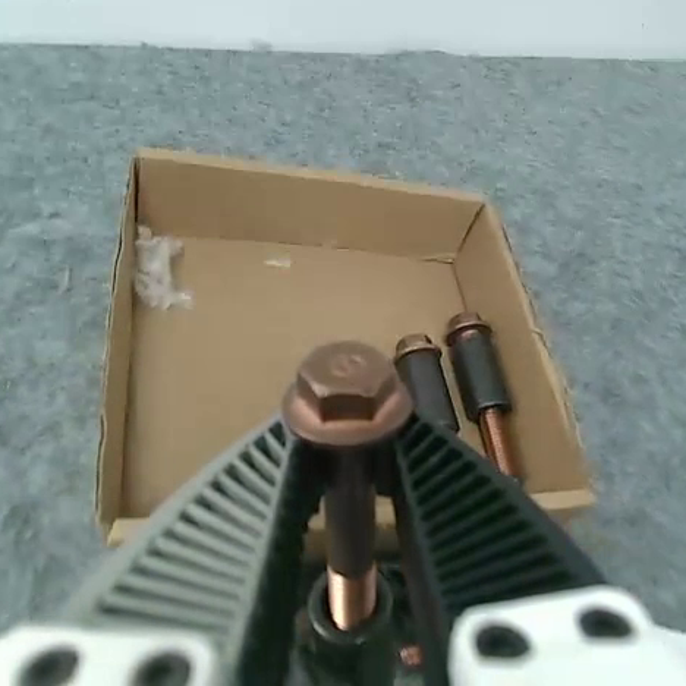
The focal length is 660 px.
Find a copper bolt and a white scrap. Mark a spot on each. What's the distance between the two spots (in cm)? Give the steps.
Copper bolt: pixel (348, 399), depth ≈ 10.2 cm
White scrap: pixel (160, 268), depth ≈ 26.6 cm
Difference across the image ≈ 9.6 cm
Depth difference = 26.6 − 10.2 = 16.4 cm
Straight-line distance = √(difference across the image² + depth difference²) = √(9.6² + 16.4²) = 19.0 cm
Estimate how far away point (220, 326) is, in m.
0.269
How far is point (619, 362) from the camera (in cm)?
32.1
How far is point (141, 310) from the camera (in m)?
0.260
